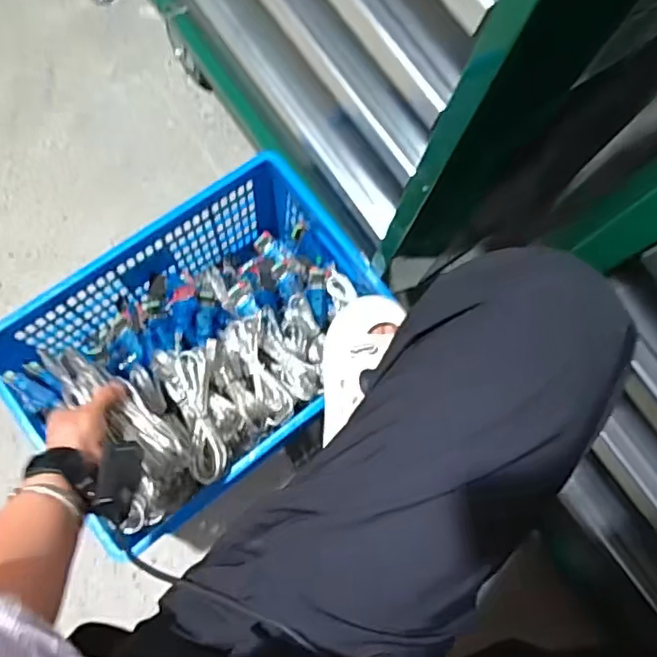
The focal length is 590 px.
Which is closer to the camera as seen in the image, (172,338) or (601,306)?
(601,306)

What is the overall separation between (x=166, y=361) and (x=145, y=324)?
6.1cm

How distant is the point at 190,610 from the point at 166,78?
1.036 m

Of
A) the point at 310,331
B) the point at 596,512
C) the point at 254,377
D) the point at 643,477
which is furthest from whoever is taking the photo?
the point at 310,331

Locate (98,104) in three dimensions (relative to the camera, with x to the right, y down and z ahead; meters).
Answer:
(-0.442, -0.429, 1.132)

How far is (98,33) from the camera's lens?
1166 mm

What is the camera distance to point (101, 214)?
108.5cm

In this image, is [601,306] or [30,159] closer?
[601,306]

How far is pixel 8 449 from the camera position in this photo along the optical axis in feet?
3.330

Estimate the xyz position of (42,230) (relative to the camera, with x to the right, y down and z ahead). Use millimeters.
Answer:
(-514, -176, 1061)

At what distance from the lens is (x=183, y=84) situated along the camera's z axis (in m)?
1.148

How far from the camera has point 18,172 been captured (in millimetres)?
1074

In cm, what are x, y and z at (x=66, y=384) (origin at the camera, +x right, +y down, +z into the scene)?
(-27.6, 5.9, 62.1)

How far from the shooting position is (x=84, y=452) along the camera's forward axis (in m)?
0.528

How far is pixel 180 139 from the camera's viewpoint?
1.127 m

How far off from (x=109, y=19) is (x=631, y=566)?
4.208ft

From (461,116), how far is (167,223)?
484 millimetres

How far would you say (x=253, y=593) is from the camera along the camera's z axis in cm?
38.6

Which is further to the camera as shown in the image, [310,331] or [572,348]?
[310,331]

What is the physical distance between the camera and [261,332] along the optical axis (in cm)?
80.6

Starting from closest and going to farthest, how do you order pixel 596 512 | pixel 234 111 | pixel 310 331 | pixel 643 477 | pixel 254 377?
pixel 643 477, pixel 596 512, pixel 254 377, pixel 310 331, pixel 234 111

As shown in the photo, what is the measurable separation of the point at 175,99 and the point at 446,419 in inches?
39.26

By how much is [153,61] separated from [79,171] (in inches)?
10.64
